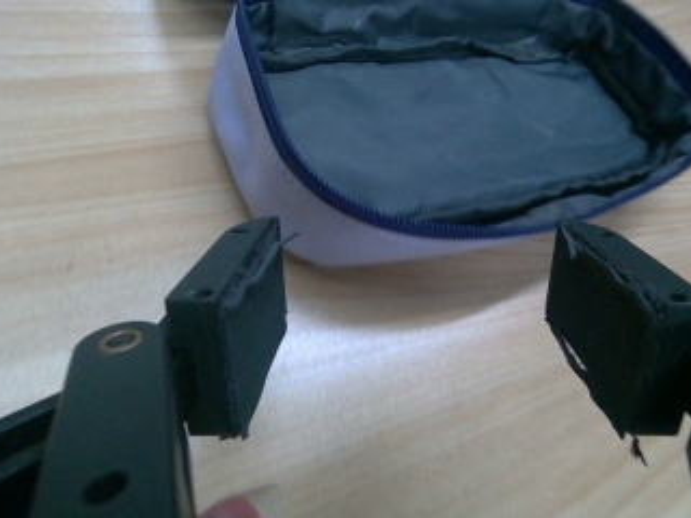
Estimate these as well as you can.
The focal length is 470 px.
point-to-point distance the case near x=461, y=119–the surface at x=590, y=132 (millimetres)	74
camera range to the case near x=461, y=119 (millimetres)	211
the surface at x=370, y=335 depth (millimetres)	162
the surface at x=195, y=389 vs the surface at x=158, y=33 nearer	surface at x=195, y=389
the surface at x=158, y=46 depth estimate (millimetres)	195
